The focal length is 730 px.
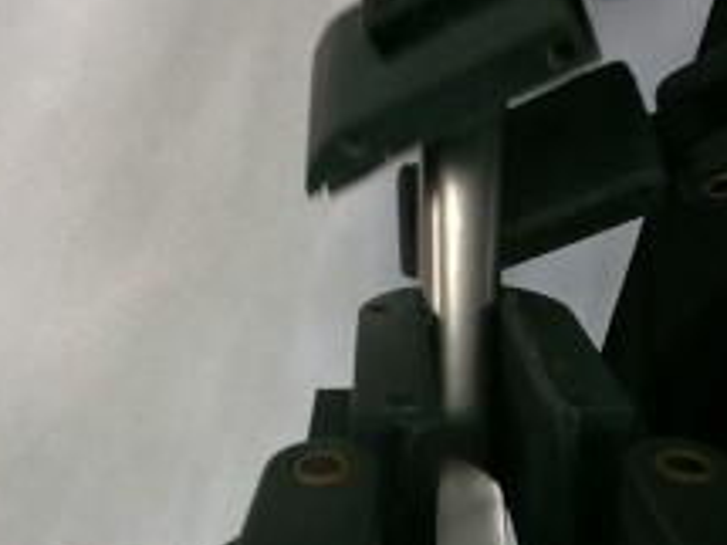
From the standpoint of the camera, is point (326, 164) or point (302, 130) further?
point (302, 130)

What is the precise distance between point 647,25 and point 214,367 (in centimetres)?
12.7

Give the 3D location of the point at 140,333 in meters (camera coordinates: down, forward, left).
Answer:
(0.012, 0.144, 0.043)

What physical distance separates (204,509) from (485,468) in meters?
0.075

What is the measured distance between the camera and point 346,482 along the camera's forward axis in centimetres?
6.2

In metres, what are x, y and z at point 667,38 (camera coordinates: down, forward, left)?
(-0.056, 0.173, -0.073)

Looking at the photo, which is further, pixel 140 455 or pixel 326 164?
pixel 140 455

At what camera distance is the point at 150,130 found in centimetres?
14.8

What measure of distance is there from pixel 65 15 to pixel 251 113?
0.040 metres

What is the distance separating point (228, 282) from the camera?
0.486 ft

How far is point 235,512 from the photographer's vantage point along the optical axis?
0.474ft

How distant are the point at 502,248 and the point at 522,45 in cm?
3.2

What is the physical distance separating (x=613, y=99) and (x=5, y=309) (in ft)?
0.372

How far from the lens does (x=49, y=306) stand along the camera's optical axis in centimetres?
14.1

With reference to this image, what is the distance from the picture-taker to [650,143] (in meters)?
0.103

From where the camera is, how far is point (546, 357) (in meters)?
0.077

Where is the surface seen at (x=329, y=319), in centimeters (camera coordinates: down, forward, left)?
(1.0, 15.1, 0.7)

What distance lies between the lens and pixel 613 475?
68 millimetres

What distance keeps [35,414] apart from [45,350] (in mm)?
12

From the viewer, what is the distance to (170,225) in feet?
0.481

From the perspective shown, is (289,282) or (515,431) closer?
(515,431)
